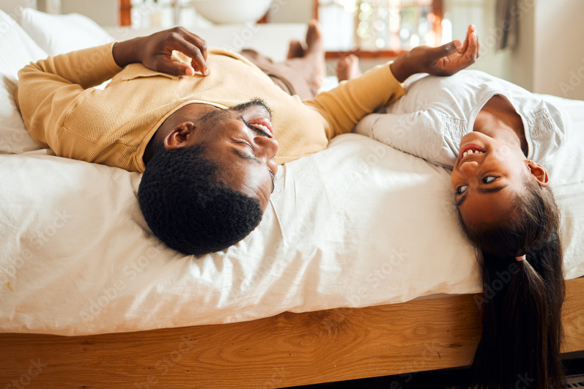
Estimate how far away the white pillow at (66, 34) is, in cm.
151.8
